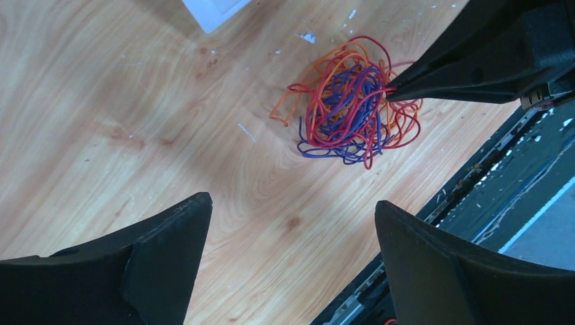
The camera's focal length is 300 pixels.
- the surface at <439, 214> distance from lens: 358 millimeters
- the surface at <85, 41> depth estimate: 206 millimeters
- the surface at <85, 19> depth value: 202 millimeters
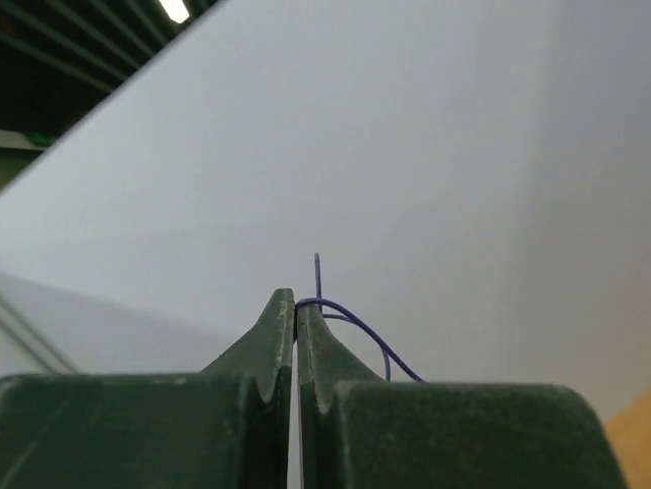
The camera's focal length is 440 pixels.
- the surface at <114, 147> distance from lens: 611 millimeters
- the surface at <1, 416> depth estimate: 31 millimeters
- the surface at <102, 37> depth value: 2592 millimeters
